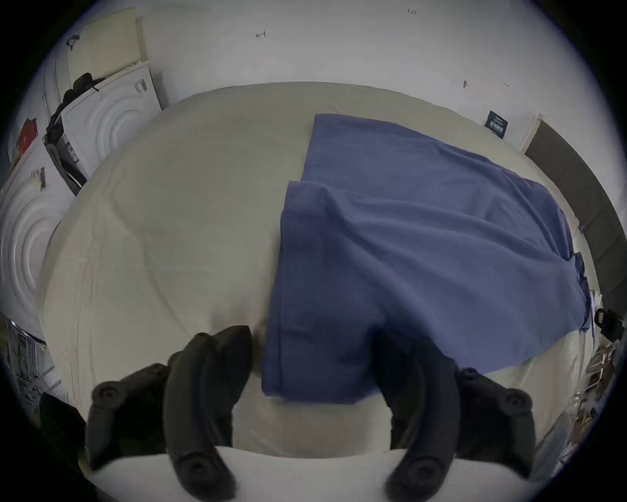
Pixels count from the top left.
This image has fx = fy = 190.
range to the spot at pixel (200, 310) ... 11.2 centimeters
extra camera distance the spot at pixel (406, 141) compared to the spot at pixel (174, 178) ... 6.1 centimeters
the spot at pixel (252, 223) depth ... 14.9 centimeters
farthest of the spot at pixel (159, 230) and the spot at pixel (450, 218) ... The spot at pixel (450, 218)
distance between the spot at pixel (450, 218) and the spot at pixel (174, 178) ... 35.4 centimeters
